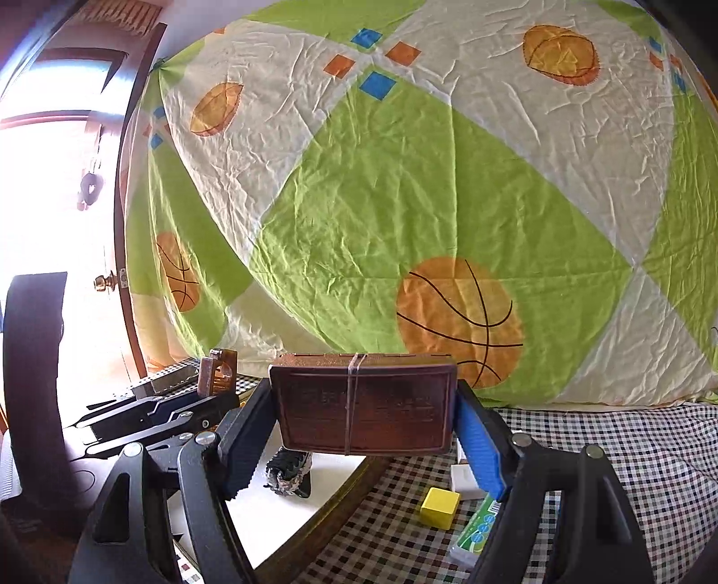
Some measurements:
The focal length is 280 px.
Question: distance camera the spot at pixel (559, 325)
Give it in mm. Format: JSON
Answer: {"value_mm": 257}

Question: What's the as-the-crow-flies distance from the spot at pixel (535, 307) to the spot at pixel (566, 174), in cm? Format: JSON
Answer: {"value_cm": 15.9}

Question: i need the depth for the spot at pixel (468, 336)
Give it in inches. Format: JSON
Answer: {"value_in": 11.8}

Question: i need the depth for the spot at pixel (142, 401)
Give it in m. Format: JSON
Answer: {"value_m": 0.129}

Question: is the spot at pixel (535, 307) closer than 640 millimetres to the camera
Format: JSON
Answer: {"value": true}

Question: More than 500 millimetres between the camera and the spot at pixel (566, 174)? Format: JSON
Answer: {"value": false}

